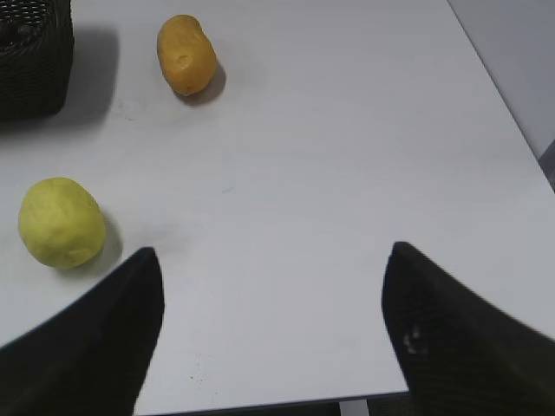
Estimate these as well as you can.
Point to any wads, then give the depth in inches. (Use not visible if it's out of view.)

not visible

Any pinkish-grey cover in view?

no

